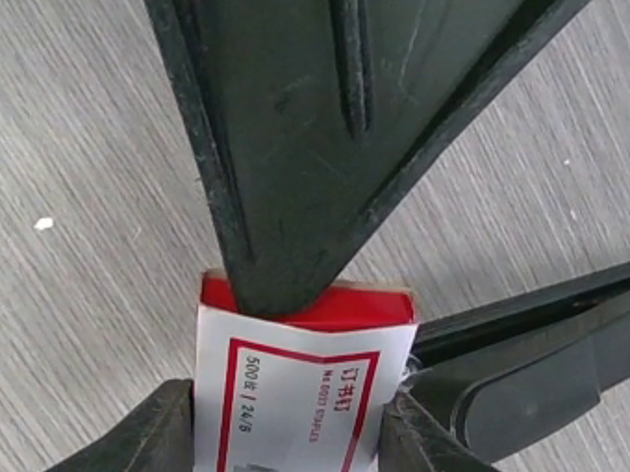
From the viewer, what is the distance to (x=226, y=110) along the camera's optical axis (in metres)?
0.104

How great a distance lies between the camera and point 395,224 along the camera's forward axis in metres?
0.276

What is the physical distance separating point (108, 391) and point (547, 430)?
0.144 metres

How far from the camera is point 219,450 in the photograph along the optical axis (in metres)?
0.132

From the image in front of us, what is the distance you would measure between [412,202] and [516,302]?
60mm

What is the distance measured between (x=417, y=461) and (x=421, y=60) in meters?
0.055

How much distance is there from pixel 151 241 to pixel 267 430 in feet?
0.424

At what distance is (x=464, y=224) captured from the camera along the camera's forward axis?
28.6cm

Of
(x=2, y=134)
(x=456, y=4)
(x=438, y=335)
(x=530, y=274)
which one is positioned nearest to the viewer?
(x=456, y=4)

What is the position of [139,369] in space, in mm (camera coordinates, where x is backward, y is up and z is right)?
(-244, -46, -60)

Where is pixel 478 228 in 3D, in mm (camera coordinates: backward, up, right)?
(-288, 2, 64)

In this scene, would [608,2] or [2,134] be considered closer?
[2,134]

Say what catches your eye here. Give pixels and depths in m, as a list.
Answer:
- black stapler (575, 356): 0.231 m
- small red-and-white staple box (282, 428): 0.130 m

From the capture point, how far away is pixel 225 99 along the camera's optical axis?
0.337 feet

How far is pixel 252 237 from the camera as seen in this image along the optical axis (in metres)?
0.115

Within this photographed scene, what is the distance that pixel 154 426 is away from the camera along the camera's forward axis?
11.2 centimetres

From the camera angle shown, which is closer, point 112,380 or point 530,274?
point 112,380

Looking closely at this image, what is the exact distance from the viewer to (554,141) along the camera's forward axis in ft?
0.984
